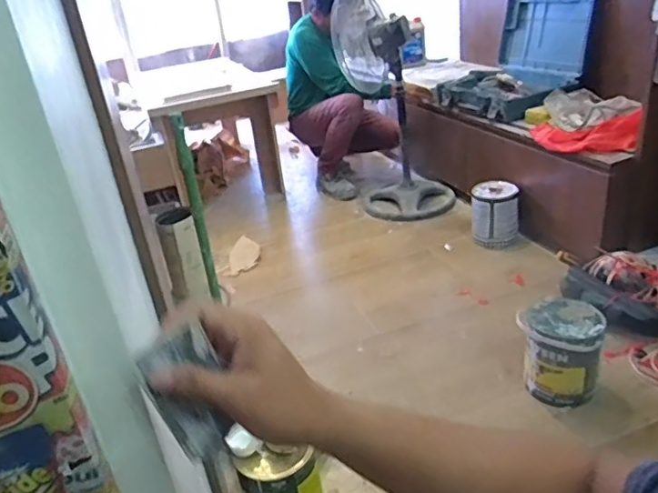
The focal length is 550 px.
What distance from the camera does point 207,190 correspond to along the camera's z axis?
2.898 metres

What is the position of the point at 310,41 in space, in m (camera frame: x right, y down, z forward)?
(-0.083, -0.931, 2.509)

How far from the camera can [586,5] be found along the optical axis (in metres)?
2.089

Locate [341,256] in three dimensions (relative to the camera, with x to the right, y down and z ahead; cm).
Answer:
(5.3, 4.1, 236.7)

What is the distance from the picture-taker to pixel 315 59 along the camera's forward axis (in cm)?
255.9

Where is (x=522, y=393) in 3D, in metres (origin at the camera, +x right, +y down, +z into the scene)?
(0.487, 0.370, 1.414)

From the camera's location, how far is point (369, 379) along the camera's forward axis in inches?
62.41

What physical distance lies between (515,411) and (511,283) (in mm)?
590

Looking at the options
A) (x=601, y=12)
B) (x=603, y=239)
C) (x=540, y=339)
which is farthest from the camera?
(x=601, y=12)

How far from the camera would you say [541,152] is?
1926 millimetres

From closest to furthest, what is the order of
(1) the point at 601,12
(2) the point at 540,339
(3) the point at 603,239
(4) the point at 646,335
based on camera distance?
1. (2) the point at 540,339
2. (4) the point at 646,335
3. (3) the point at 603,239
4. (1) the point at 601,12

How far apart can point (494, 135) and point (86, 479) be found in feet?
6.676

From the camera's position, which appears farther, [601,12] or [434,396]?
[601,12]

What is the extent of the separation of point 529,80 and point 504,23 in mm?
294

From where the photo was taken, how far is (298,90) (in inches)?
105.67

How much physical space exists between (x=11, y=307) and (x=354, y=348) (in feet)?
4.652

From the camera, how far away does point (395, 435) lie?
1.399 feet

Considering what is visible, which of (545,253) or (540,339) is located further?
(545,253)

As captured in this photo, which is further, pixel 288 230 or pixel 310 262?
pixel 288 230

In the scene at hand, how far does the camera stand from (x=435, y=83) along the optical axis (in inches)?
97.41

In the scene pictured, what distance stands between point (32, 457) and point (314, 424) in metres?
0.193

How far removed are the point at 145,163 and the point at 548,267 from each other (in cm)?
192.1

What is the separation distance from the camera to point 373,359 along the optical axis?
164.9 centimetres
